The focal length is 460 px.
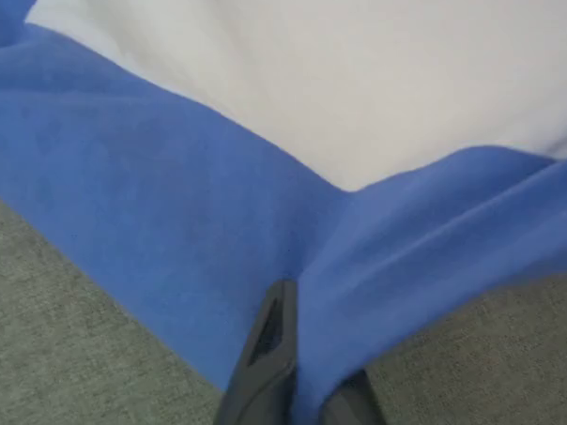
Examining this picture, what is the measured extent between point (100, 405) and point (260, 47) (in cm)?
13.7

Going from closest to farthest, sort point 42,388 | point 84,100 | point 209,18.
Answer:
1. point 42,388
2. point 84,100
3. point 209,18

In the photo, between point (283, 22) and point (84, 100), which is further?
point (283, 22)

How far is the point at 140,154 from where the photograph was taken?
0.16 metres

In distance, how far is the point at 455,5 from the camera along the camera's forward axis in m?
0.18

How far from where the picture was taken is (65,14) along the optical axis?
0.600 feet

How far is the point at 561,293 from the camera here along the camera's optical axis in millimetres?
154

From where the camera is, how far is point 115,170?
0.497 ft

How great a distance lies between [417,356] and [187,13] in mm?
153

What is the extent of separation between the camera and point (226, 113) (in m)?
0.17

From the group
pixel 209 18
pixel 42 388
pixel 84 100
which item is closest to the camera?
pixel 42 388

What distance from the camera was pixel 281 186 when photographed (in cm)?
15.5

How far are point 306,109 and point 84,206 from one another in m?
0.08

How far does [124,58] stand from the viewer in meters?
0.18

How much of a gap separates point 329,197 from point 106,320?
7.9 centimetres

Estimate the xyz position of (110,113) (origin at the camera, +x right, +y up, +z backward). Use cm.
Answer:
(-5.8, 3.3, -16.2)

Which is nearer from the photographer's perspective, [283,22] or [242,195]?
[242,195]

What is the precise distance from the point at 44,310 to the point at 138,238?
3.4 centimetres

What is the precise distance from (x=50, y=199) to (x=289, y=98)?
0.09 meters

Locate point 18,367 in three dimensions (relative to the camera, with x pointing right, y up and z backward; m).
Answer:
(-0.075, -0.044, -0.135)

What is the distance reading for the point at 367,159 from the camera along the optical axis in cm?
16.6

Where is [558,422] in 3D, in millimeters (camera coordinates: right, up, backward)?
(88, -68, -140)

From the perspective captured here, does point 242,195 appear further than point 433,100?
No
